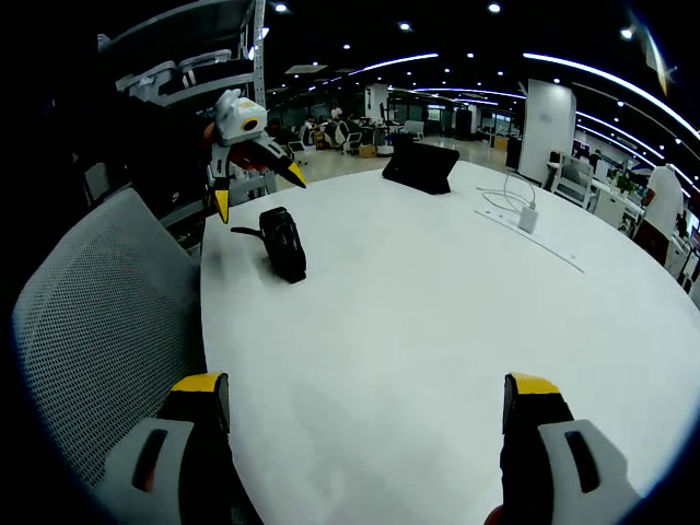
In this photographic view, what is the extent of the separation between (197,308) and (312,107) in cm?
663.3

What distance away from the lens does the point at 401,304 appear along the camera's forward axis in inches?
10.77

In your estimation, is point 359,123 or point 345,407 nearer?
point 345,407

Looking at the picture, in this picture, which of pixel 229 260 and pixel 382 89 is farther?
pixel 382 89

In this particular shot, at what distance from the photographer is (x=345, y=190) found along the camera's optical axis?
617 mm

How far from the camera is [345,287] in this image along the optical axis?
30.2cm

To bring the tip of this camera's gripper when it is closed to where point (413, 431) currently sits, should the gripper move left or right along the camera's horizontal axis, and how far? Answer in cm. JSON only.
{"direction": "right", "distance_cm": 4.1}

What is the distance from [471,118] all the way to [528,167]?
2.42 metres

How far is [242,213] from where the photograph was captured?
539mm

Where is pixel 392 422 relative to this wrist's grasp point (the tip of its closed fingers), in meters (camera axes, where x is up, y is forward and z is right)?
(-0.068, 0.037, 0.023)

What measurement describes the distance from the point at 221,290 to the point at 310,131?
550.4 cm

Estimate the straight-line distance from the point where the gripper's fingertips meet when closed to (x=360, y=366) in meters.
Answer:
0.09

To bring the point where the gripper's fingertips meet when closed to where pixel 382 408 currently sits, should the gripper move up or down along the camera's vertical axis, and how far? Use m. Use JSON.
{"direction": "down", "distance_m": 0.059}

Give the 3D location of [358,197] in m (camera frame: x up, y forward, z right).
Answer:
(0.178, 0.567, -0.003)

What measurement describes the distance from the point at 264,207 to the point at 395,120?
602.5 centimetres

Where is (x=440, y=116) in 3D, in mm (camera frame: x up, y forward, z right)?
(4186, 5136, 2231)

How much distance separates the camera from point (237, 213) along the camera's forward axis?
1.791 ft

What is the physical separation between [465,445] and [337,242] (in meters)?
0.35

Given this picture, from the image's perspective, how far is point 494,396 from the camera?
0.17 m

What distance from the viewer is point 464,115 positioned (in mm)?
4962

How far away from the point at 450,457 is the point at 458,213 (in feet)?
1.55

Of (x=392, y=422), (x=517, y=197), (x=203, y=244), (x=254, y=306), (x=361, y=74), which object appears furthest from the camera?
(x=361, y=74)

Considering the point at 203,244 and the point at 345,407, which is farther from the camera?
the point at 203,244

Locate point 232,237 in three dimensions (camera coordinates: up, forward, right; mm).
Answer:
(64, 436, -268)

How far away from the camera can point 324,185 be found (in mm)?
672

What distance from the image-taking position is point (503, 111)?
13.807ft

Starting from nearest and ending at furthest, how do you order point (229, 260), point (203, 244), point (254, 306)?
point (254, 306), point (229, 260), point (203, 244)
